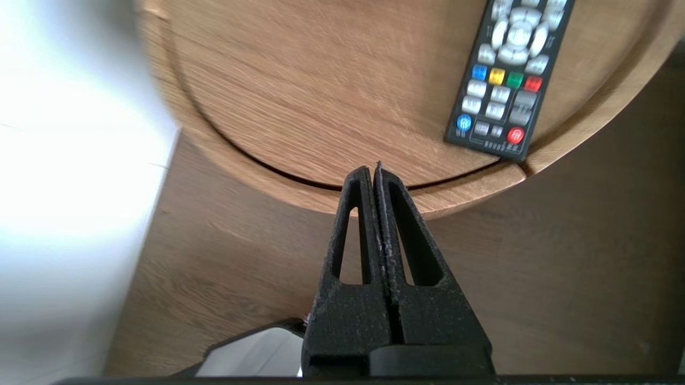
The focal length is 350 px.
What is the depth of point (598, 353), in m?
0.651
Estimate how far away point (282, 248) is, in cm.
81.5
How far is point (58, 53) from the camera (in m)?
0.608
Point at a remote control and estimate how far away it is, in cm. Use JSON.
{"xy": [491, 100], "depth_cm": 24.1}
